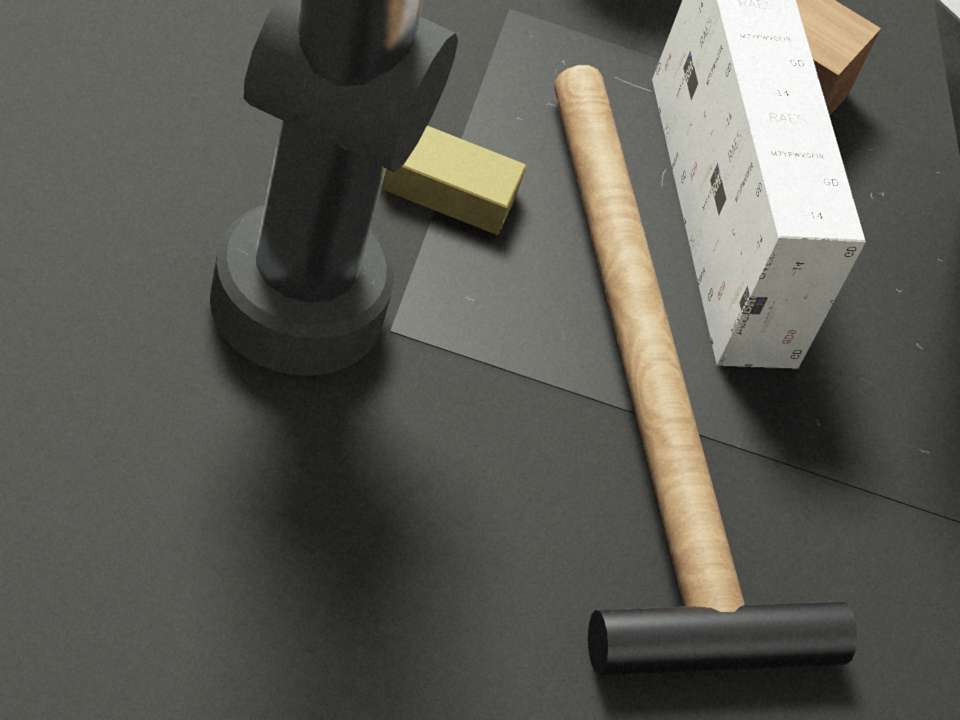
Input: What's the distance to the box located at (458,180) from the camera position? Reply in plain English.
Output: The depth is 1.022 m.
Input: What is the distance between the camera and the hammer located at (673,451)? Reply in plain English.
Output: Maybe 0.946 m.
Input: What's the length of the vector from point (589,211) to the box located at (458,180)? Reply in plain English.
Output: approx 0.066 m
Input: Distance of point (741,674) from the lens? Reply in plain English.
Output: 0.912 m, roughly.
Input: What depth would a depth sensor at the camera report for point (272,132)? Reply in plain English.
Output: 1.046 m, roughly.
